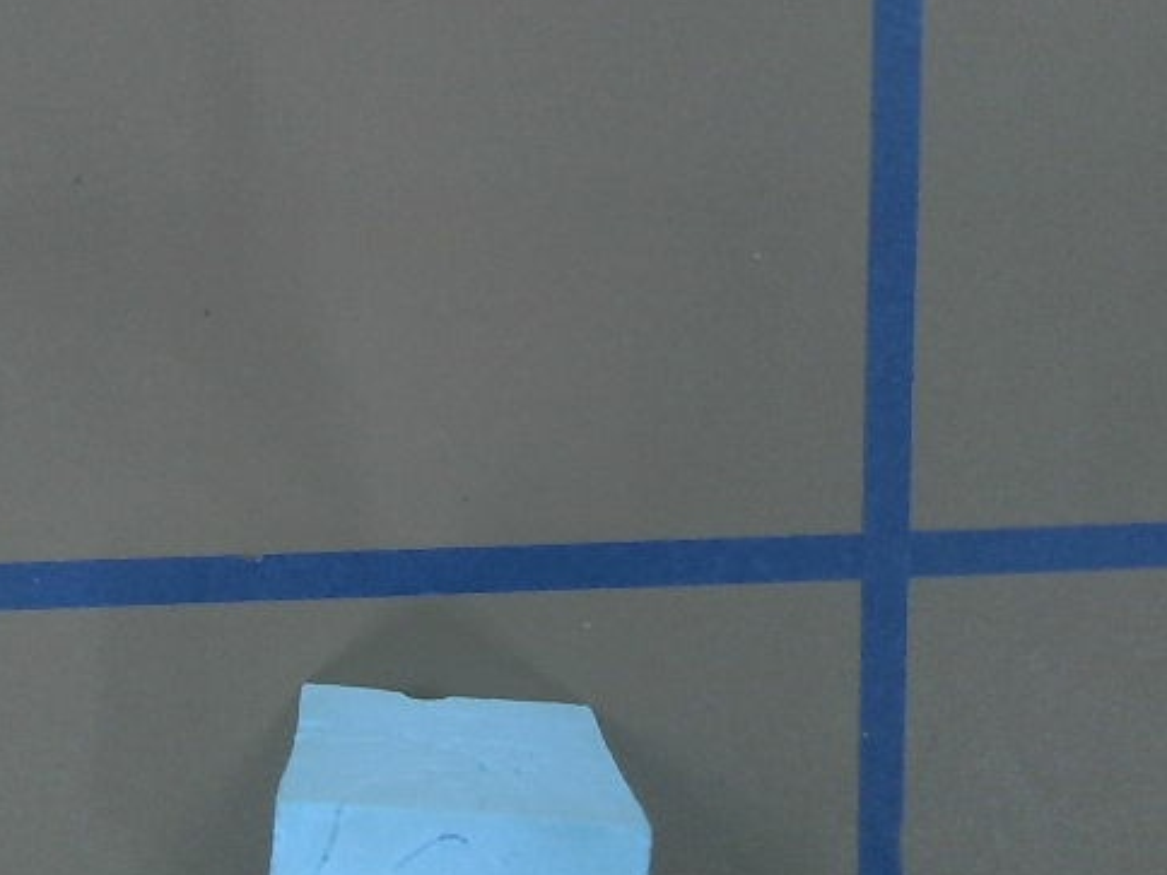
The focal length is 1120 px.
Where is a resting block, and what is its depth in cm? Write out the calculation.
Location: (461, 859)
Endpoints: (274, 843), (650, 850)
Size in pixels = √((650 − 274)² + (850 − 843)²) = 376 px
True size ≈ 6.0 cm
Depth = focal length × true size ÷ size in pixels = 1120 × 6.0 ÷ 376 = 17.9 cm
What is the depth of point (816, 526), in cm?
23.6
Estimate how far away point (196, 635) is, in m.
0.234
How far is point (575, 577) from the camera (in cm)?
23.5
